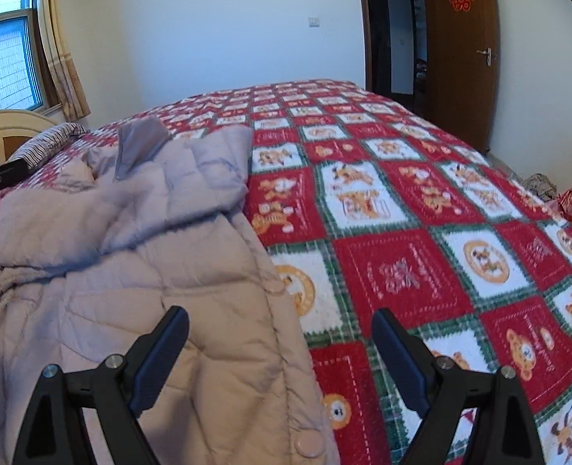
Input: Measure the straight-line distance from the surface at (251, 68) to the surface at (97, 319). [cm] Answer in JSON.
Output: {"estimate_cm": 211.7}
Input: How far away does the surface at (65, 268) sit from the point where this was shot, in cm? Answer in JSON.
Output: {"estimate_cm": 20.0}
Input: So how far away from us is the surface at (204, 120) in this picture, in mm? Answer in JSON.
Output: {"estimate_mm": 676}
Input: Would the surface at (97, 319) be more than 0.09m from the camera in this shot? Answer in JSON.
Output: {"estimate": true}
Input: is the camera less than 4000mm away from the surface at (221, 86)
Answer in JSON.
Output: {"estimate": true}
